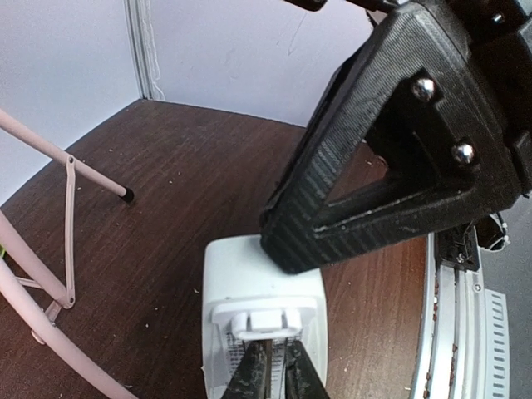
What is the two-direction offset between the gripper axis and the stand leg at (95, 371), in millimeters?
Go 113 millimeters left and 62 millimeters down.

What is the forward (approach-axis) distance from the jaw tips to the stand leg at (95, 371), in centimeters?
About 1.3 centimeters along the axis.

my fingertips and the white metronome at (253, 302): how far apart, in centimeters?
Distance is 2.9 centimeters.

